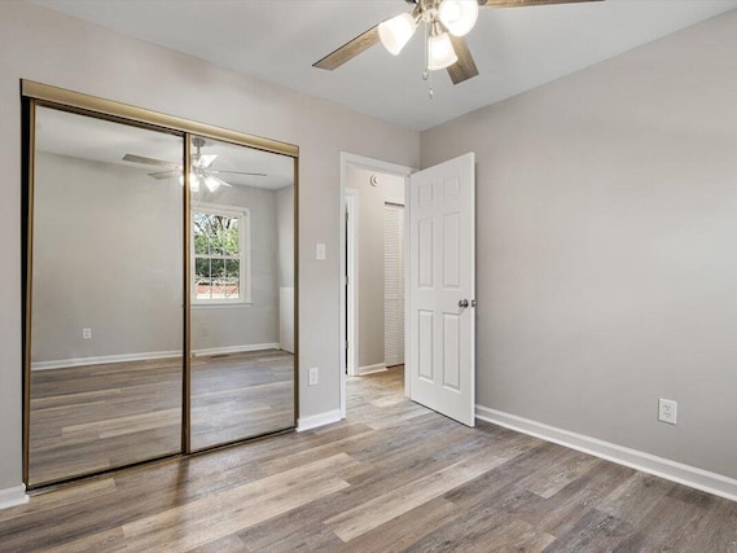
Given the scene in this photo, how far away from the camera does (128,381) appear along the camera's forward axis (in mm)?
2417

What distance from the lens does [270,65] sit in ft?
8.62

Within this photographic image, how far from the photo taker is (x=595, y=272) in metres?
2.61

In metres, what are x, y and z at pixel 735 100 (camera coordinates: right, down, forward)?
(1.89, -0.91, 2.09)

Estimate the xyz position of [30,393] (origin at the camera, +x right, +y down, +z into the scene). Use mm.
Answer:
(-1716, 592, 2023)

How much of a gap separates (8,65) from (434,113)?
274 cm

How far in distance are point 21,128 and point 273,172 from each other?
139cm

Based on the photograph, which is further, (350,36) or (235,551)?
(350,36)

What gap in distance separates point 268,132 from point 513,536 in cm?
277

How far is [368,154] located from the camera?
340 cm

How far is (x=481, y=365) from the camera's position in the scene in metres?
3.30

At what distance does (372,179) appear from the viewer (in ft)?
15.4

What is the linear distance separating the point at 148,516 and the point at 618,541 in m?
2.12

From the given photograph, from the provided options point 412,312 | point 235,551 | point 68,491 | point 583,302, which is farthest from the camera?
point 412,312

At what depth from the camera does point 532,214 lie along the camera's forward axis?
2.95 metres

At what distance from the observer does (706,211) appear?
217cm

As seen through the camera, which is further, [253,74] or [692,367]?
[253,74]

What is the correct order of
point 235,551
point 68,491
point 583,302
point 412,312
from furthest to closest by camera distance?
point 412,312 → point 583,302 → point 68,491 → point 235,551

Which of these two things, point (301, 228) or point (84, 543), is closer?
point (84, 543)

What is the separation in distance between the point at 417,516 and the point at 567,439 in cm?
138

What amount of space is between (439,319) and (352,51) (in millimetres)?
2166

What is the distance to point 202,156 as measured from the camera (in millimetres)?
2607

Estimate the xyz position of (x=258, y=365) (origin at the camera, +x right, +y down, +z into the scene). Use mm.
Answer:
(-796, 646, 2899)
